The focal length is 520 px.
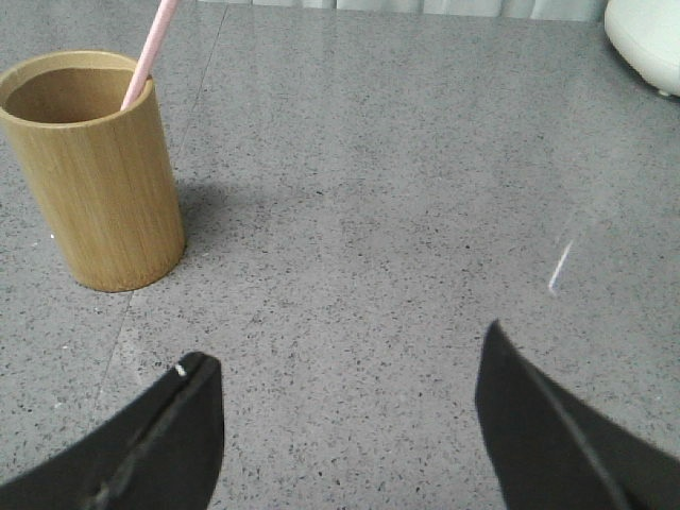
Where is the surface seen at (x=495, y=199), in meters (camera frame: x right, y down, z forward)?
(0.133, -0.036, 0.439)

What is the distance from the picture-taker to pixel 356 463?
0.28 metres

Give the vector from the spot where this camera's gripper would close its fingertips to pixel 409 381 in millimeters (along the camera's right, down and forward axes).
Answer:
(41, 52, 201)

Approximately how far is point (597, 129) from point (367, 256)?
297mm

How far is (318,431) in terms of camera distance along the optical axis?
0.29m

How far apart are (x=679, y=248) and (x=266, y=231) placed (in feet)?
1.05

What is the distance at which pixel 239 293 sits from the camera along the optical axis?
356 millimetres

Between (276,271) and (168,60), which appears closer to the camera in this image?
(276,271)

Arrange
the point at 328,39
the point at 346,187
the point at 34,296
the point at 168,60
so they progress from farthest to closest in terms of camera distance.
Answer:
the point at 328,39
the point at 168,60
the point at 346,187
the point at 34,296

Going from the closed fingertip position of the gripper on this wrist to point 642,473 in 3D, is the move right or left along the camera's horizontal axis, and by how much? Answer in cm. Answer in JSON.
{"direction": "right", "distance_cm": 3.6}

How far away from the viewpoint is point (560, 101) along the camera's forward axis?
554 millimetres

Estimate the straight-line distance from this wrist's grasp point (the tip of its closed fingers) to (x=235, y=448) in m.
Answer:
0.20

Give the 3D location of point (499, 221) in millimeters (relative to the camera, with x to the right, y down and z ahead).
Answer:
(131, -17, 421)

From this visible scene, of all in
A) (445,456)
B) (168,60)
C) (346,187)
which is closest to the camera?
(445,456)

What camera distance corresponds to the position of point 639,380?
0.33 metres

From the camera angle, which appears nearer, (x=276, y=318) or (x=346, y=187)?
(x=276, y=318)

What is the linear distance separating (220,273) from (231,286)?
14 millimetres

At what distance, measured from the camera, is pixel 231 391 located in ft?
1.01

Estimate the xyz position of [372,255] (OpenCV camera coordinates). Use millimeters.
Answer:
(27, 10, 388)

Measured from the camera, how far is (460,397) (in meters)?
0.31

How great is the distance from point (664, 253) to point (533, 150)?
14.4 cm

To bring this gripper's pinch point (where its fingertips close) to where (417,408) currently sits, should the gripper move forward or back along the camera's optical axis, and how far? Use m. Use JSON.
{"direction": "forward", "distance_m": 0.189}

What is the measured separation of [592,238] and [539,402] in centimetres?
36.7

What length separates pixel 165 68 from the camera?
1.832ft

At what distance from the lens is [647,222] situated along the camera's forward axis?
1.406 feet

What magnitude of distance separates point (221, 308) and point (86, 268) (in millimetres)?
88

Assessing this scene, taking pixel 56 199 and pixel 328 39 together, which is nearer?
pixel 56 199
